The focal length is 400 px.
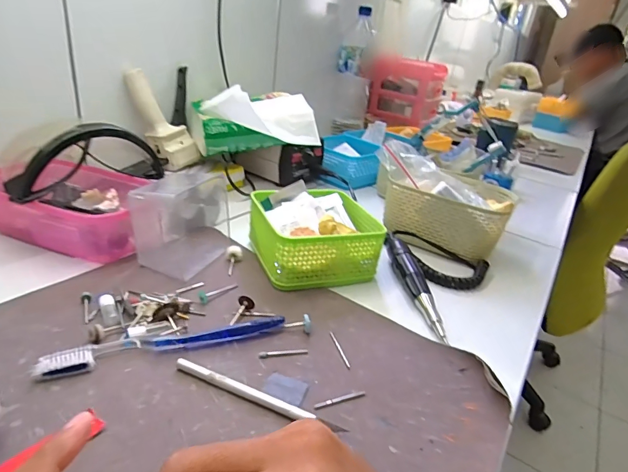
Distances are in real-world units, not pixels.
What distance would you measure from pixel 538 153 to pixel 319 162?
0.84 m

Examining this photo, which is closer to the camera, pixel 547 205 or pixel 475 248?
pixel 475 248

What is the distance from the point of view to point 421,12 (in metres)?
1.29

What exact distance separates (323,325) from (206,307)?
0.371ft

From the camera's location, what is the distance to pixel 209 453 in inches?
5.99

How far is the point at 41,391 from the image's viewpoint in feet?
0.92

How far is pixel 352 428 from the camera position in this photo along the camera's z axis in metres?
0.29

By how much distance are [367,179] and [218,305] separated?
0.43 m

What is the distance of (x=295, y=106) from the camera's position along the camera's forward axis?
654 mm

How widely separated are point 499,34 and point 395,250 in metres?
2.07

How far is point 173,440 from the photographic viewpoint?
0.26m

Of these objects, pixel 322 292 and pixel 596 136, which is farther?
pixel 596 136

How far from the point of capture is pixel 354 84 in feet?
3.16

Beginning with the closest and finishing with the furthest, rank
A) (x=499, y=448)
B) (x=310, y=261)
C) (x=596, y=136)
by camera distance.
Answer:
(x=499, y=448)
(x=310, y=261)
(x=596, y=136)

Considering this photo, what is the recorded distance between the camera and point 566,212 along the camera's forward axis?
2.571 feet

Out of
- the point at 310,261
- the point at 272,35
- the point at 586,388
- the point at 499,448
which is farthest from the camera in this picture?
the point at 586,388

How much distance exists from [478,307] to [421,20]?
3.816 ft

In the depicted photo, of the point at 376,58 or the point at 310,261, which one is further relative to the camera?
the point at 376,58

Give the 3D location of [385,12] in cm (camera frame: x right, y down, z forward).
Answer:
(19.4, -60.7, 109.3)

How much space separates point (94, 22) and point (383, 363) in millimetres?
660

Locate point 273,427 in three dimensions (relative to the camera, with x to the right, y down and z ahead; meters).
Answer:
(-0.028, 0.132, 0.277)

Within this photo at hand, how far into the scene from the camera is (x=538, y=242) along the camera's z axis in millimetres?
616

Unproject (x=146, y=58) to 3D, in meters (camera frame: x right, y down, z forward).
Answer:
(-0.283, -0.300, 0.677)
